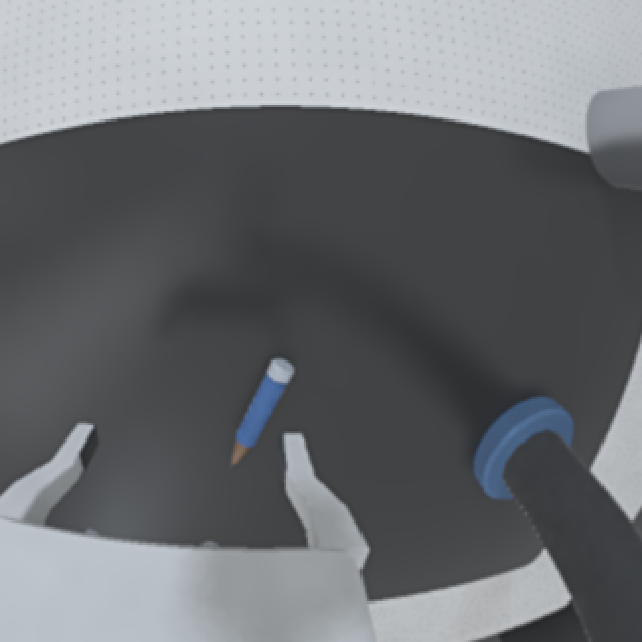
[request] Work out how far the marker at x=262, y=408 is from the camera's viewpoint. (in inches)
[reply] roughly 8.5 in
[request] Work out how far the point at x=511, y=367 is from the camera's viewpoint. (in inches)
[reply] roughly 9.9 in
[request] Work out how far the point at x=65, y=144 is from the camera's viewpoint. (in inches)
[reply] roughly 6.3 in
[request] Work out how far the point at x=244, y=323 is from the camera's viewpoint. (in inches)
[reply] roughly 8.3 in
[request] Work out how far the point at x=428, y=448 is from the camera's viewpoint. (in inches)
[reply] roughly 10.4 in
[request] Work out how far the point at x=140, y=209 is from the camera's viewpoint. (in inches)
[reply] roughly 7.1 in
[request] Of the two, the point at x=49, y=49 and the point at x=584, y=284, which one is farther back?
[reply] the point at x=584, y=284
